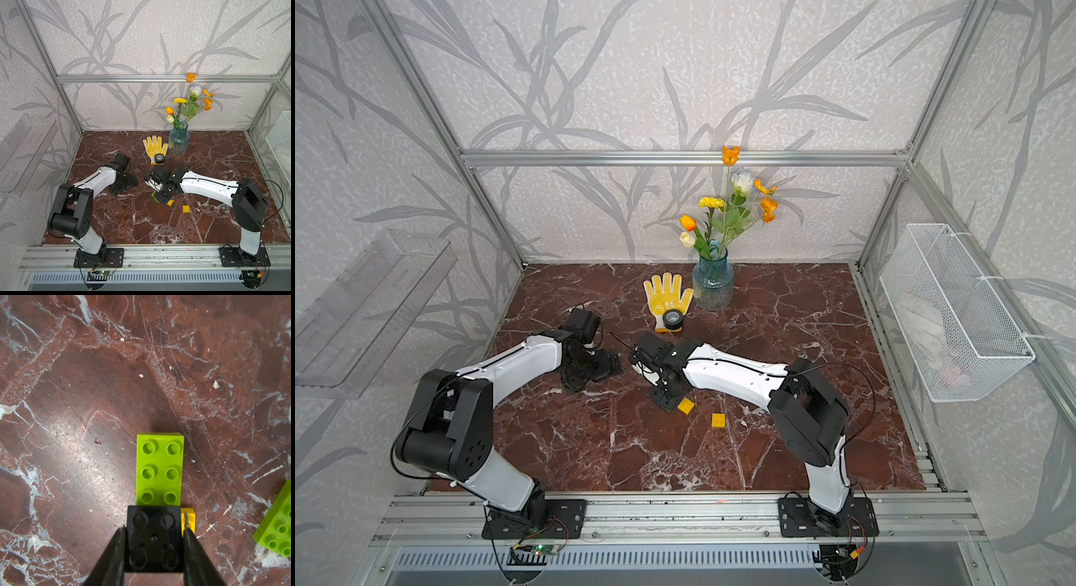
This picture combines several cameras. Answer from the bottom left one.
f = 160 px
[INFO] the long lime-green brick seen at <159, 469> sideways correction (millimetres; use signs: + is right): +3
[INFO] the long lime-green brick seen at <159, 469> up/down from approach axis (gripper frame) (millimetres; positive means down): -22
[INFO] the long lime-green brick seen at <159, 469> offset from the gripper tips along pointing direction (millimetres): 28
